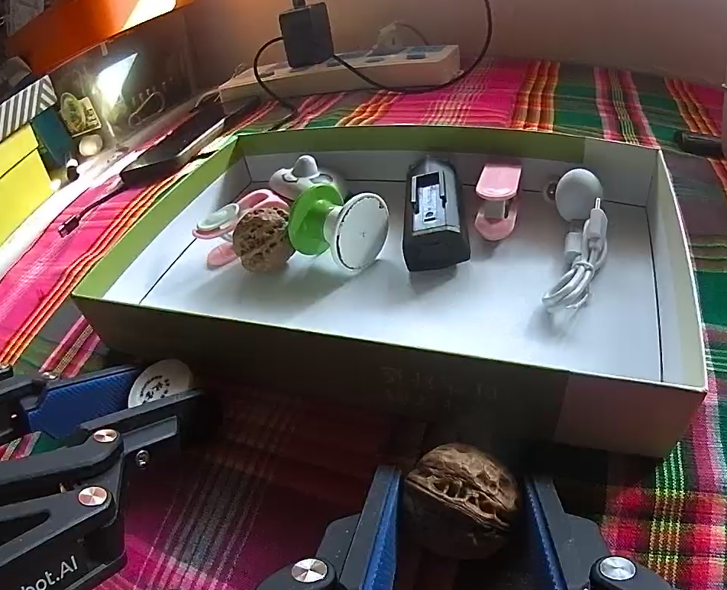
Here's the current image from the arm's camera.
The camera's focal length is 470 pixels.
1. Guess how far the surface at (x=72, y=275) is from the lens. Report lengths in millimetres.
280
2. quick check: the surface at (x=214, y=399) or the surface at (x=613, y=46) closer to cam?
surface at (x=214, y=399)
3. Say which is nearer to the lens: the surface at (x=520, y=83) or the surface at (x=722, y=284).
surface at (x=722, y=284)
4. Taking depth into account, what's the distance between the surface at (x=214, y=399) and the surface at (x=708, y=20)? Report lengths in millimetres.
539
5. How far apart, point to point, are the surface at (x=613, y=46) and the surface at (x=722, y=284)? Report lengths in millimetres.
376
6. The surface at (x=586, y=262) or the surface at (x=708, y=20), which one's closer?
surface at (x=586, y=262)
